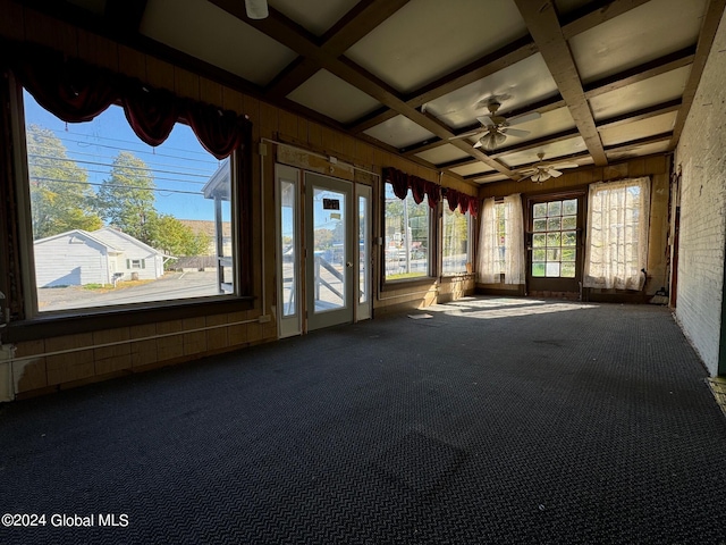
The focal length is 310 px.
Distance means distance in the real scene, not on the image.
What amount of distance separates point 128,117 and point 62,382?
2.09 meters

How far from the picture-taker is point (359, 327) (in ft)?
13.9

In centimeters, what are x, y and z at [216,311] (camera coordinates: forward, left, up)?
(307, 147, -39)

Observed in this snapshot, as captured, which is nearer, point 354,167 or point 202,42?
point 202,42

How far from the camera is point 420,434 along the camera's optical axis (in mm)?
1658

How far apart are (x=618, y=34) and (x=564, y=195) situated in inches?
174

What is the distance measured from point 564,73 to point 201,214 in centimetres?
380

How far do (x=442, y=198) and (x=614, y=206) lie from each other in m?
3.16

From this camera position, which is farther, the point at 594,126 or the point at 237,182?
the point at 594,126

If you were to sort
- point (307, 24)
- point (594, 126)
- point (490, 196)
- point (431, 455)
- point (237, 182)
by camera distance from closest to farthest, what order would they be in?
1. point (431, 455)
2. point (307, 24)
3. point (237, 182)
4. point (594, 126)
5. point (490, 196)

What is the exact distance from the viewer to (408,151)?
509cm

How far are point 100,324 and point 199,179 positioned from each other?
1546mm

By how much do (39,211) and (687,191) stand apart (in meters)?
6.51

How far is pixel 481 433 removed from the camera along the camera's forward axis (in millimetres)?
1657

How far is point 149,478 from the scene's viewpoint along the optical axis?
52.6 inches

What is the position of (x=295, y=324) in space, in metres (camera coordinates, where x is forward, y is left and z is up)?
(3.80, 0.84, -0.64)

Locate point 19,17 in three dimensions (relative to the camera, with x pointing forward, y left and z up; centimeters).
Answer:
(207, 231, 171)

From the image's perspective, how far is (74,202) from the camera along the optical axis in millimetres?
2387

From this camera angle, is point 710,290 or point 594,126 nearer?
point 710,290

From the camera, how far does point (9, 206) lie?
209 centimetres

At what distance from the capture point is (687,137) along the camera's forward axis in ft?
12.8

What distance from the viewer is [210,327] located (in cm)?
305

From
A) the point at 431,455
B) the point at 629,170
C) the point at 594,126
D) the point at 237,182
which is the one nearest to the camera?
the point at 431,455
